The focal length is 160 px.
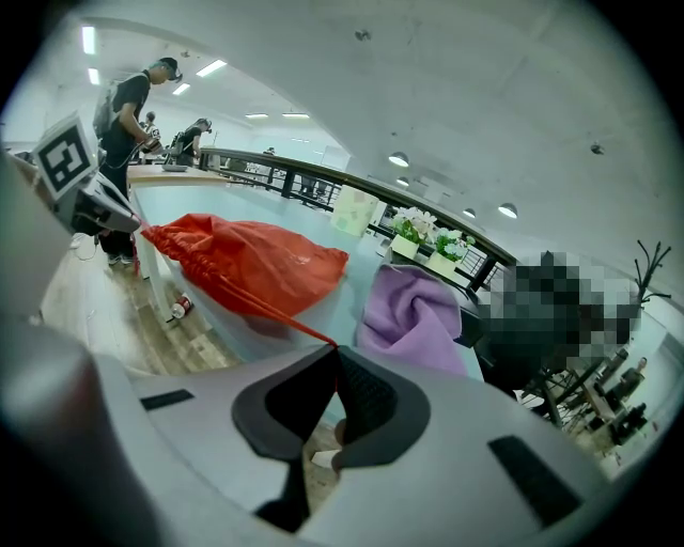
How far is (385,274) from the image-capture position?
0.830 feet

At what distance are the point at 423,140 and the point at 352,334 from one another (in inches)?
201.15

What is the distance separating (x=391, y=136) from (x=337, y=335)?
5.275m

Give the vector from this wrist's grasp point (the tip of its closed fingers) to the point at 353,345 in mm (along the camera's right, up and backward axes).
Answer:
(23, -43, -80)

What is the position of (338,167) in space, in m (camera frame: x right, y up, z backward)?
(-0.053, 3.347, -4.827)

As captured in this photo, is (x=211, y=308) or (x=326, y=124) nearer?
(x=211, y=308)

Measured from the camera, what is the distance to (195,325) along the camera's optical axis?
70.7 cm

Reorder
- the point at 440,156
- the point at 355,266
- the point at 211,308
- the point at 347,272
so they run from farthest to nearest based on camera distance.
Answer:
the point at 440,156 > the point at 355,266 > the point at 347,272 > the point at 211,308

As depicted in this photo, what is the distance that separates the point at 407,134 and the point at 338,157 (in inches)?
90.48

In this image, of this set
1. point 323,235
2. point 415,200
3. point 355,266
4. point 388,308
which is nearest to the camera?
point 388,308

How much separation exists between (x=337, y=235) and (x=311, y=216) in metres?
0.224

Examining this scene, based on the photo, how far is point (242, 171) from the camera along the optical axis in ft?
6.768

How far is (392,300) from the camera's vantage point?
0.251 m

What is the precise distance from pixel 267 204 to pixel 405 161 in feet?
12.751

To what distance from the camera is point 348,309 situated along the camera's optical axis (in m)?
0.247

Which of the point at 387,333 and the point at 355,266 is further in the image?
the point at 355,266

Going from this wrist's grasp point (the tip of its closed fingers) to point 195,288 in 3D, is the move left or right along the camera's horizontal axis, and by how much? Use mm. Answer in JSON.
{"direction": "left", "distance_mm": 177}

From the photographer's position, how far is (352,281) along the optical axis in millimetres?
325

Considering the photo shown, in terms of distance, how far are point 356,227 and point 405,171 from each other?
6.022 meters

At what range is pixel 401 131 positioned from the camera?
3.305 metres

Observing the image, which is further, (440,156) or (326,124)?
(440,156)

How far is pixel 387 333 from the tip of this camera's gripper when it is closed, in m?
0.128

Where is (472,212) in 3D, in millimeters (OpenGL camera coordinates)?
(4777, 2009, -4636)

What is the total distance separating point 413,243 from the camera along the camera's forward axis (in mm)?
542

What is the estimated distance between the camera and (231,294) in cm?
14.6

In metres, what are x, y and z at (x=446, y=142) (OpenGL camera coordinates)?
(2.633, 3.109, -2.943)

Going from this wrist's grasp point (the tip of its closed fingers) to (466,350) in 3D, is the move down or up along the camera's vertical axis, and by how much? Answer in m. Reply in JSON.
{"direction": "down", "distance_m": 0.108}
